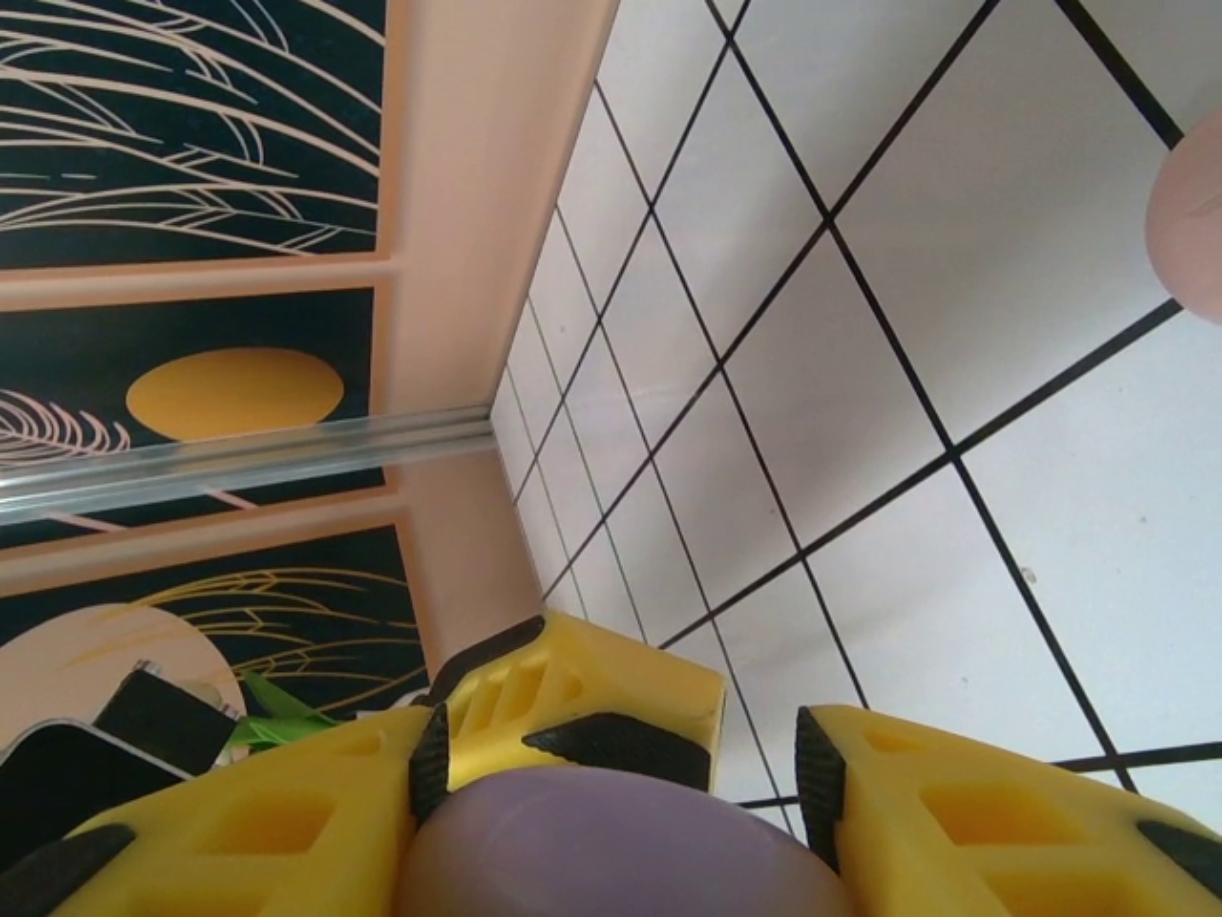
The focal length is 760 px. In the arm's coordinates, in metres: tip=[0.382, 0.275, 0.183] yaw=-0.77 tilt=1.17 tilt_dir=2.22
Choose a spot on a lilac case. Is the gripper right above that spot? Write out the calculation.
Lilac case: pixel (611, 849)
Where the gripper would land: right of the picture
Error right in the picture ≈ 0.021 m (measured parallel to the ground, though from here the point appears left of the landing spot)
Error up in the picture ≈ 0.007 m
Picture right, in the arm's axes = (cos(yaw), sin(yaw)) = (cos(-0.77), sin(-0.77)) = (0.718, -0.696)
Picture up, in the arm's axes = (-sin(yaw), cos(yaw)) = (0.696, 0.718)
Move = error right × picture right + error up × picture up = 0.021 × (0.718, -0.696) + 0.007 × (0.696, 0.718) = (0.020, -0.010) m
Target = tip + move = (0.382, 0.275) + (0.020, -0.010) = (0.402, 0.265) m
Distance to move = √(0.020² + (-0.010)²) = 0.022 m
Lined up (within 0.02 m)? 0.022 ≥ 0.02, so no
